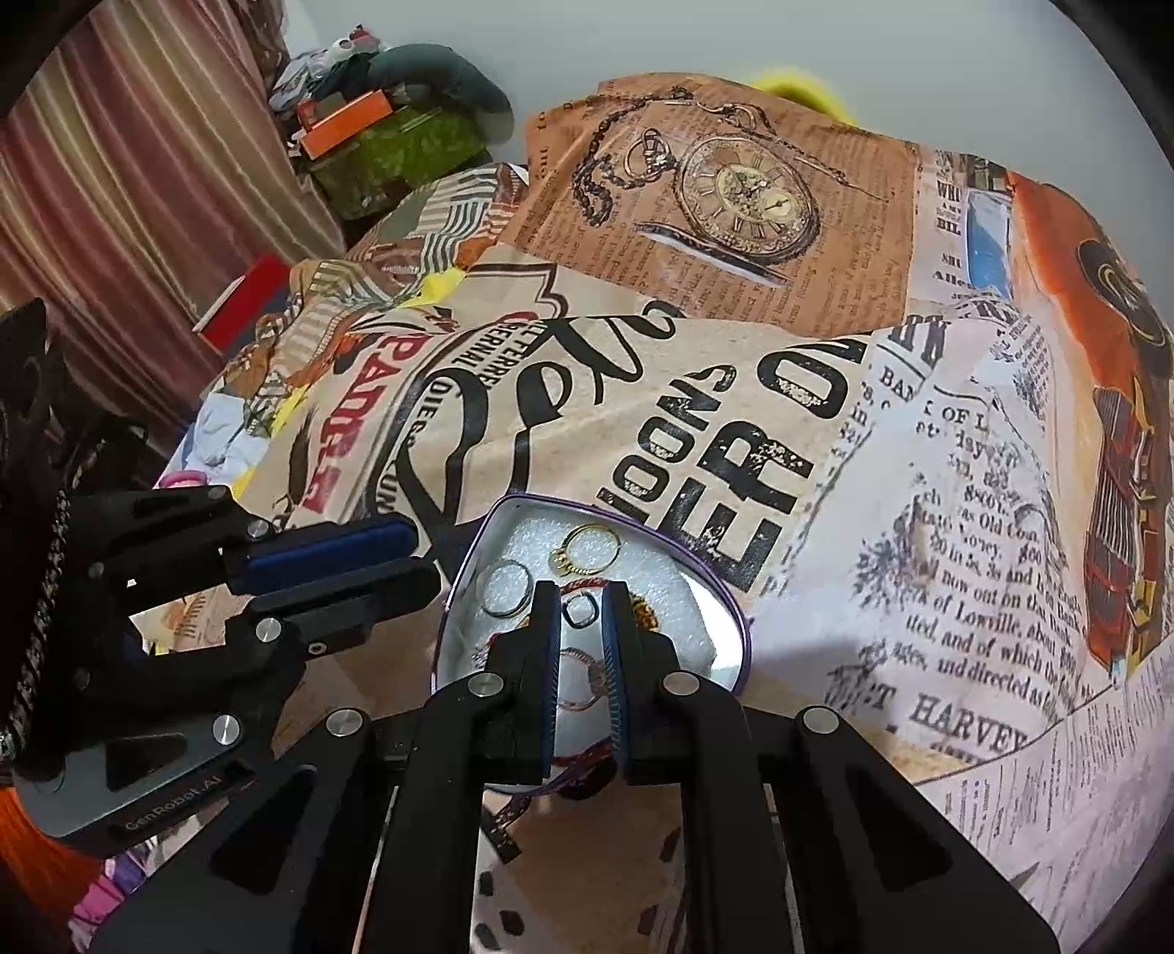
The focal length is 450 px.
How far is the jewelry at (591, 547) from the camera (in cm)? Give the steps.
Actual size ≈ 2.3 cm
Endpoints: (564, 574), (611, 528)
Apparent size = √((611 - 564)² + (574 - 528)²) = 66 px
Depth = focal length · actual size / apparent size = 450 · 2.3 / 66 = 15.7 cm
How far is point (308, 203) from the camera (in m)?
1.184
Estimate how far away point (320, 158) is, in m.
1.010
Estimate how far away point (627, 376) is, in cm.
23.0
